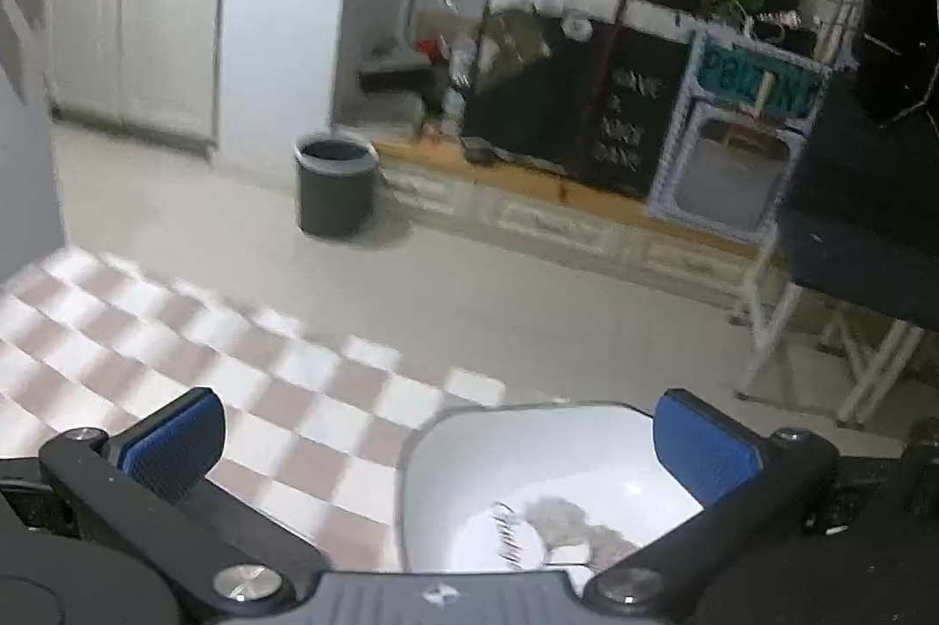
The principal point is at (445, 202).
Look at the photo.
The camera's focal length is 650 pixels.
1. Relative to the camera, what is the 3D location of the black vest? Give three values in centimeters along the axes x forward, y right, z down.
[127.2, 130.3, -58.2]
